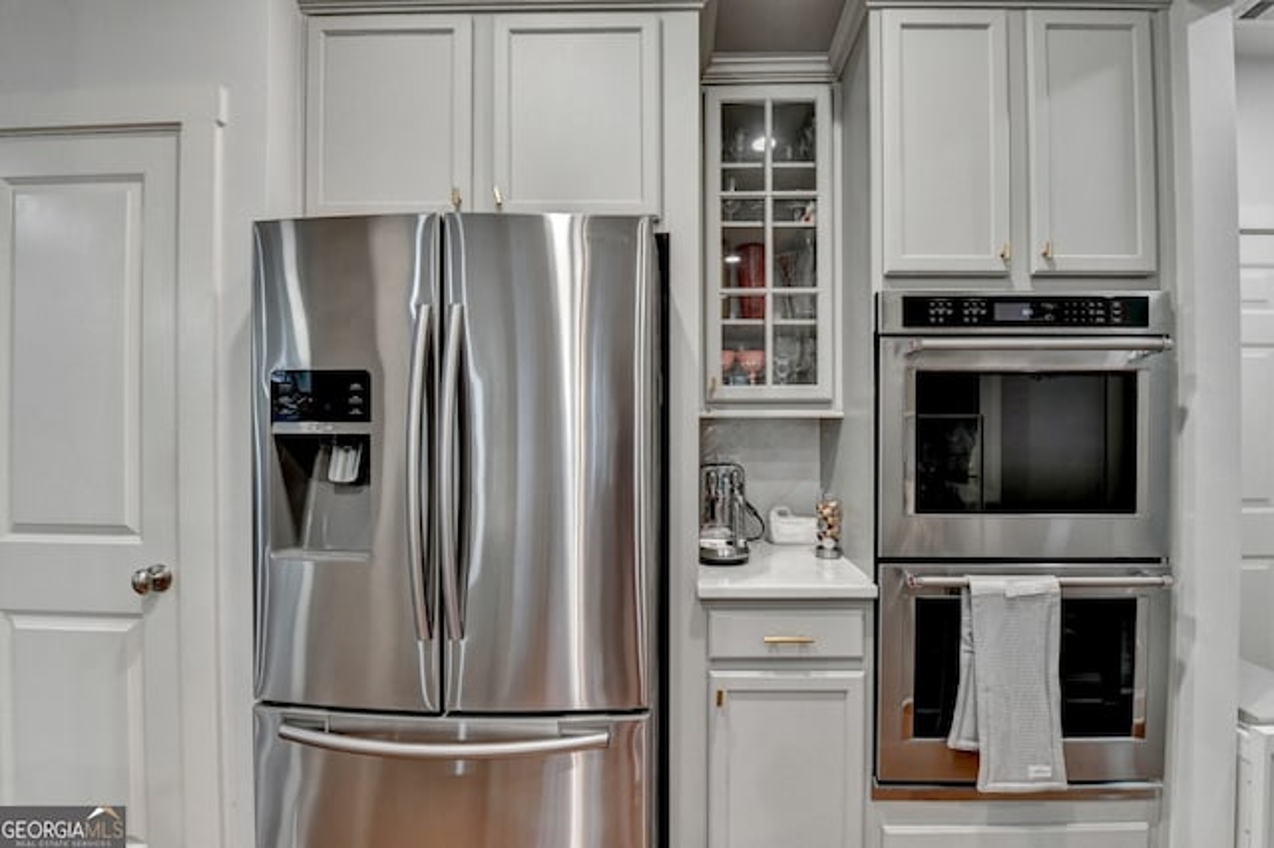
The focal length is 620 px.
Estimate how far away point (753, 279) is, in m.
2.062
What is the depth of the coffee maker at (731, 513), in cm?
199.0
